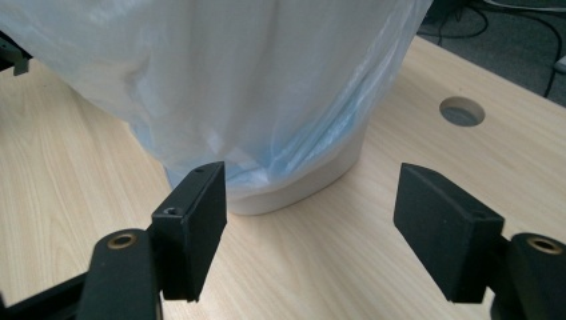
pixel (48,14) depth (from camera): 0.120 metres
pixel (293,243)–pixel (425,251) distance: 0.199 metres
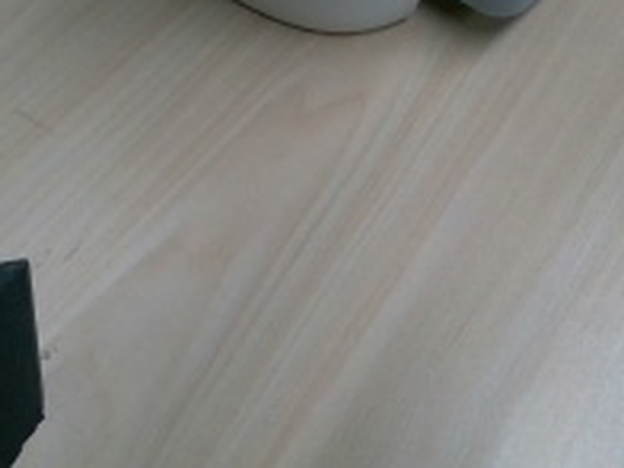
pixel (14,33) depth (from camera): 0.260 metres
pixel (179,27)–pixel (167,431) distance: 0.154 metres
